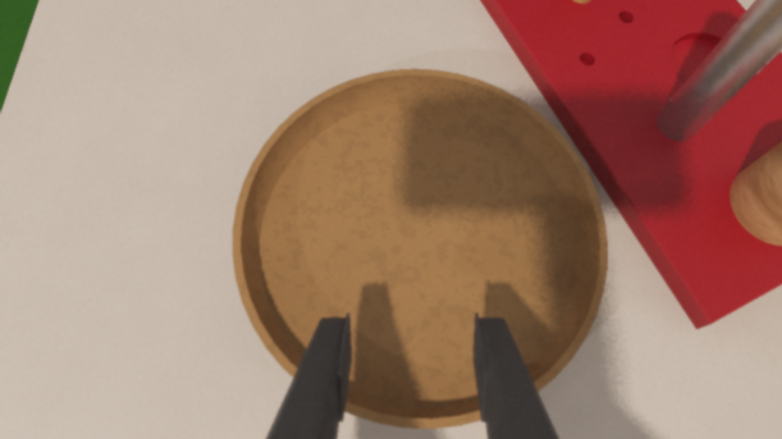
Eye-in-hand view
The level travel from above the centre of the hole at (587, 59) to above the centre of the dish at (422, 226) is 78 mm.
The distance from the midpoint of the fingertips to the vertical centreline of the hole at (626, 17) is 128 mm.
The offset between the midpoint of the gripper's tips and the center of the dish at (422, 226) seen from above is 31 mm.
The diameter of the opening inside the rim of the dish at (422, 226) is 93 mm.
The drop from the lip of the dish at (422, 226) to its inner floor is 11 mm.
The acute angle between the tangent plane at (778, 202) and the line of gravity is 0 deg.
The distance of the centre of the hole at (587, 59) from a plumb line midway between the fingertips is 106 mm.
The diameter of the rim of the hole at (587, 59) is 5 mm.
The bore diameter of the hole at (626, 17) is 5 mm.
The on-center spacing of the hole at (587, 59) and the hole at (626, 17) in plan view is 23 mm.
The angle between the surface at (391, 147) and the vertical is 90 deg.
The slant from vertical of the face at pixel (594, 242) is 10 deg.
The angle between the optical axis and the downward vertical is 20 deg.
